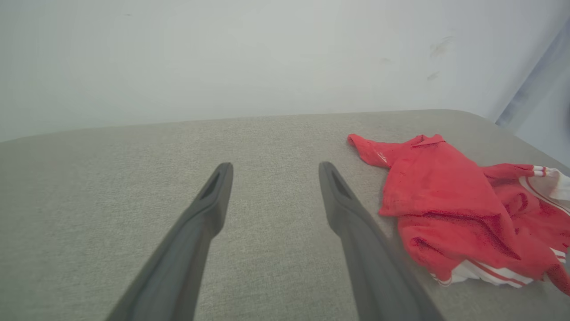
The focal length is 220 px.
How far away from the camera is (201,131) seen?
39.0 cm

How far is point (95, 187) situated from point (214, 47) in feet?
1.281

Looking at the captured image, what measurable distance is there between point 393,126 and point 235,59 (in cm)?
39.9

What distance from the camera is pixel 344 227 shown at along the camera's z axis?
77 mm

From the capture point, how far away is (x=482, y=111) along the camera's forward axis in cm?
86.4

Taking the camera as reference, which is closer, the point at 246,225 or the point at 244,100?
the point at 246,225

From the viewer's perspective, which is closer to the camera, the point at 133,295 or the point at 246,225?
the point at 133,295

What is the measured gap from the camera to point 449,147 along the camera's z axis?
0.278 m

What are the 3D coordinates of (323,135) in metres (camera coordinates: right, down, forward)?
(0.073, -0.034, 0.391)

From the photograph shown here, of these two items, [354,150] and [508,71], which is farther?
[508,71]

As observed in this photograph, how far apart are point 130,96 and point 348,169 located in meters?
0.543

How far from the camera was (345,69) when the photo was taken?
62.2cm

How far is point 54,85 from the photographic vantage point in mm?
474

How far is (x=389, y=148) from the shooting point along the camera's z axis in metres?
0.307

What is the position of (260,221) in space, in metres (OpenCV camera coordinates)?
(-0.025, 0.074, 0.241)

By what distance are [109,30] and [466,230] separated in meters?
0.673

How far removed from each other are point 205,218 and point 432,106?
0.939 meters

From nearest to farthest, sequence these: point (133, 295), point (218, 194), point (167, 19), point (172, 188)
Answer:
1. point (133, 295)
2. point (218, 194)
3. point (172, 188)
4. point (167, 19)

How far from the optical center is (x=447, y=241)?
17.2cm

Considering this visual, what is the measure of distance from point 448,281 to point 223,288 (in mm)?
216

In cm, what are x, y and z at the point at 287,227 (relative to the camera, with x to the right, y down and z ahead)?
(0.6, 8.0, 23.8)

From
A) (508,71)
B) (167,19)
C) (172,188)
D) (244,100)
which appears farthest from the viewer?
(508,71)

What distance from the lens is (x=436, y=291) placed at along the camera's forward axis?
20.0cm
